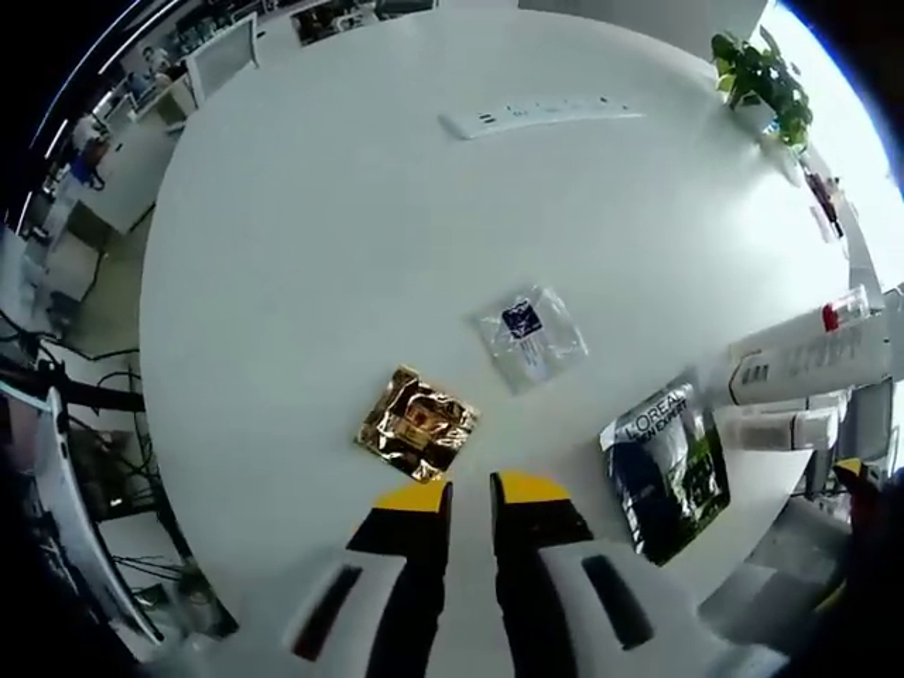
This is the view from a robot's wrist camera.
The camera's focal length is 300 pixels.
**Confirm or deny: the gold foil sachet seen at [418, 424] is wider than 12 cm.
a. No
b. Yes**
a.

